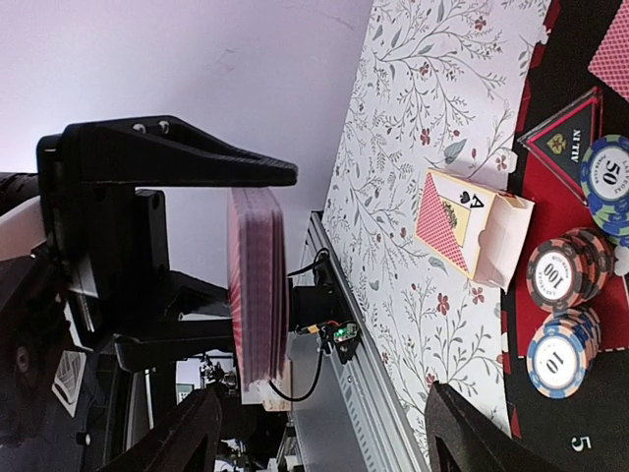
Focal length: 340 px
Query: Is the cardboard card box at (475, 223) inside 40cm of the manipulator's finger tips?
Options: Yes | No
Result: Yes
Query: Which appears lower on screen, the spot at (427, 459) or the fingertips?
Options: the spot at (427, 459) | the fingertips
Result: the spot at (427, 459)
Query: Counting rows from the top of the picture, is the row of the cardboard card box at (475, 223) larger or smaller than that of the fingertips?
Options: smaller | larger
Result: smaller
